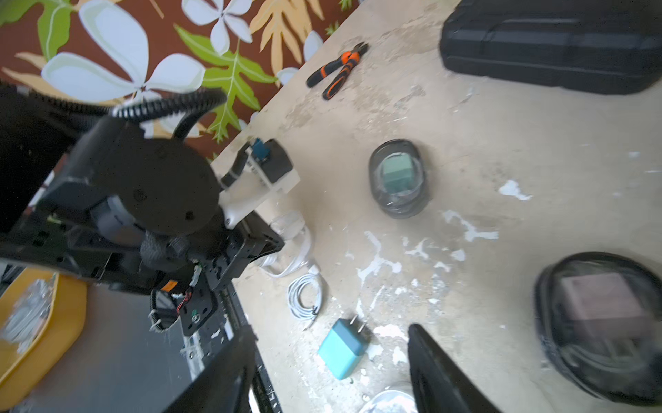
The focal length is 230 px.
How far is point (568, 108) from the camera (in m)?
0.289
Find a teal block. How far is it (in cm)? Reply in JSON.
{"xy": [396, 173], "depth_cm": 31.9}
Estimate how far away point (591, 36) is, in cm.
24.7
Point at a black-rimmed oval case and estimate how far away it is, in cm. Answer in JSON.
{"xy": [401, 211], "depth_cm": 31.2}
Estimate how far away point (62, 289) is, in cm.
53.6
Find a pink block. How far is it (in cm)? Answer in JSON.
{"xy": [602, 308], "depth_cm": 18.8}
